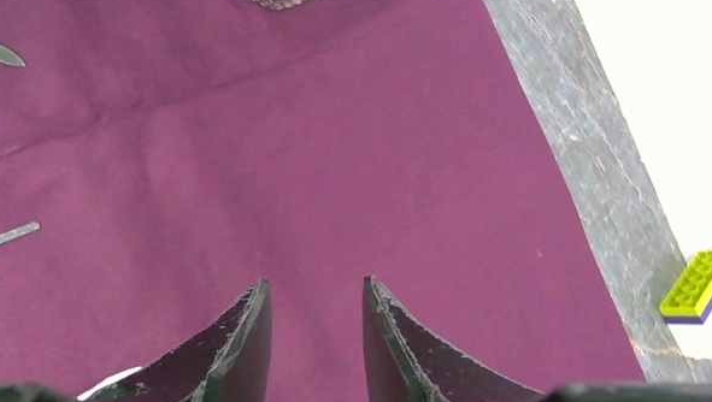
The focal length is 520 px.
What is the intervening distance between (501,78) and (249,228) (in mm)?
253

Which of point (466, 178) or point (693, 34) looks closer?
point (466, 178)

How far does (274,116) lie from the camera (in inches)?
12.58

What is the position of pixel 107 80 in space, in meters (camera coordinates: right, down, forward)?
(-0.132, -0.064, 0.271)

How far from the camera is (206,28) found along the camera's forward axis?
30.8cm

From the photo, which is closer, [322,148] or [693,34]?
[322,148]

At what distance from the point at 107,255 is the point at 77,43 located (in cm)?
11.2

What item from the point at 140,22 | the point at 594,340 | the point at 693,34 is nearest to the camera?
the point at 140,22

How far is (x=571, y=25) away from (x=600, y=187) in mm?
152

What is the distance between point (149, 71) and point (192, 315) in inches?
5.35

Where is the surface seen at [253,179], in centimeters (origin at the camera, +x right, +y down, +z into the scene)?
(-6.0, -1.2, 30.4)

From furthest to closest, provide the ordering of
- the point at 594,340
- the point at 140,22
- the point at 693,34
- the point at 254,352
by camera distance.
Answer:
the point at 693,34, the point at 594,340, the point at 140,22, the point at 254,352

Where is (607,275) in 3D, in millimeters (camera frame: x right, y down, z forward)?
(218, 65, 462)

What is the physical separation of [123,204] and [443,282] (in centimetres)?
21.5

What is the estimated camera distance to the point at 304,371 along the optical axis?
0.297 m

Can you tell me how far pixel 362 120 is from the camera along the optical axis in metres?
0.354

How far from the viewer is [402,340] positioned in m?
0.098

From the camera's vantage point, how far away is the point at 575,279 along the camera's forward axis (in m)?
0.437

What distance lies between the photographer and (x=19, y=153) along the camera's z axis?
24.3 centimetres

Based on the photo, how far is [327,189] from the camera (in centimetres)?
33.0

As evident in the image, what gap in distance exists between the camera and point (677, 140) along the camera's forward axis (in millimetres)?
523

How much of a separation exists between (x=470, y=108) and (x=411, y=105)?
0.186 feet

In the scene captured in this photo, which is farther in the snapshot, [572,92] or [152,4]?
[572,92]
